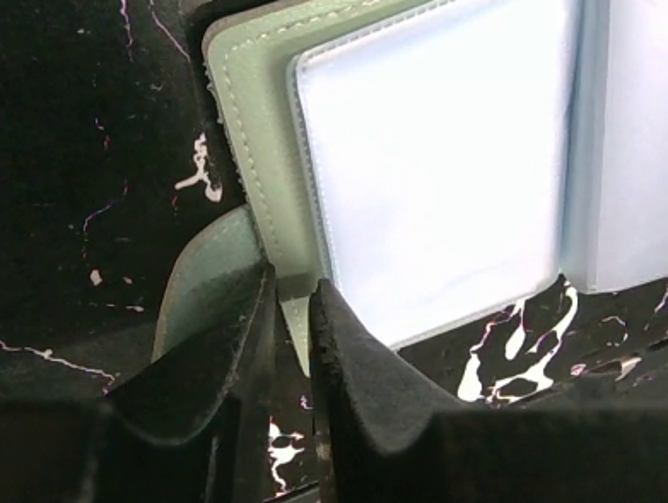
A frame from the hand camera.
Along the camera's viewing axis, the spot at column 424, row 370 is 20 centimeters out.
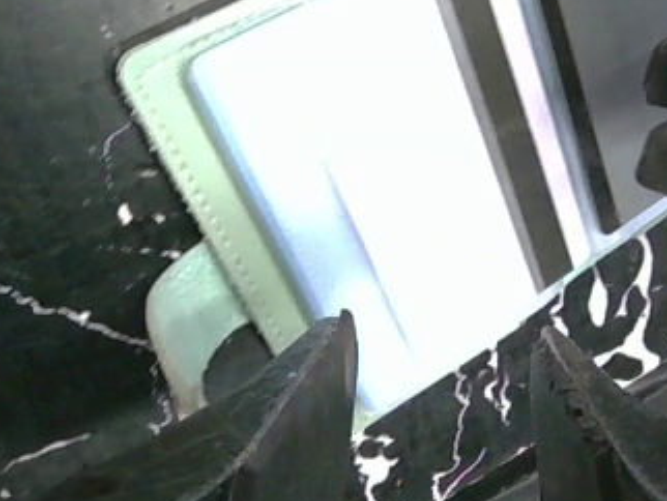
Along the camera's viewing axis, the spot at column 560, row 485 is 11 centimeters out.
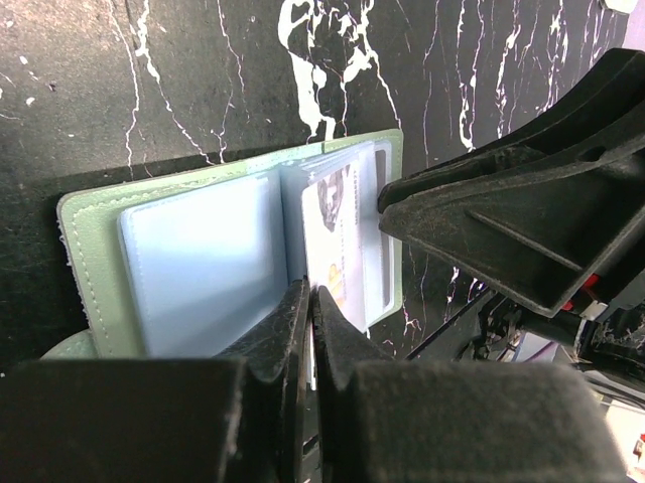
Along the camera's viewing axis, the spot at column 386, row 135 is 20 centimeters out.
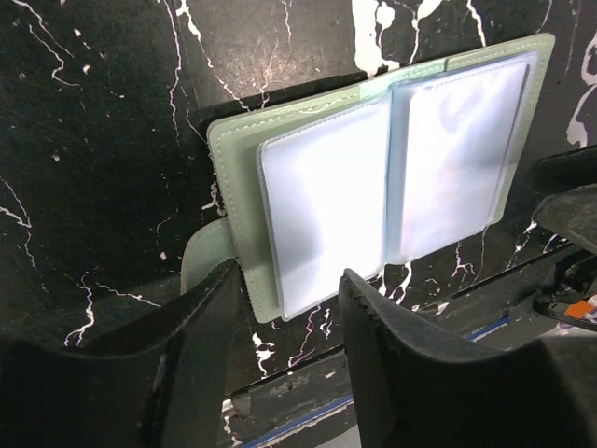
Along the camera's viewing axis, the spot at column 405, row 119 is 15 centimeters out.
